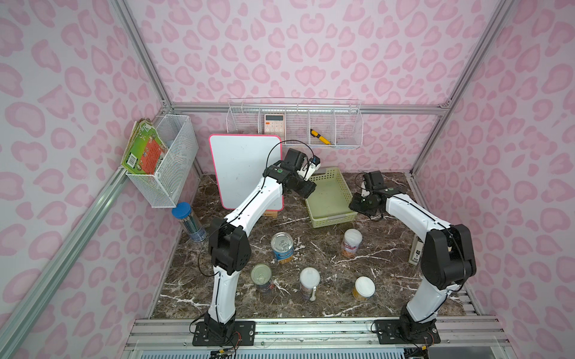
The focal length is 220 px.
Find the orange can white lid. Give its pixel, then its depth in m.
(364, 289), 0.777 m
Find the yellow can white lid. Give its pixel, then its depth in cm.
(309, 277), 73.8 cm
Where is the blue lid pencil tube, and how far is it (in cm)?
(183, 211), 83.0 cm
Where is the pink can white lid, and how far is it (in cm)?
(353, 237), 84.9 cm
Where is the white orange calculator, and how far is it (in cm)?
(274, 123), 96.5 cm
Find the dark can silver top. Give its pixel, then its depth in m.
(261, 274), 0.772 m
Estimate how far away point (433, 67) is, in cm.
86.9
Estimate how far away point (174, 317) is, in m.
0.788
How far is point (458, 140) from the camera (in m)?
0.952
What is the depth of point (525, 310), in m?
0.682
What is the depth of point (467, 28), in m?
0.768
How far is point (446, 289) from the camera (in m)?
0.524
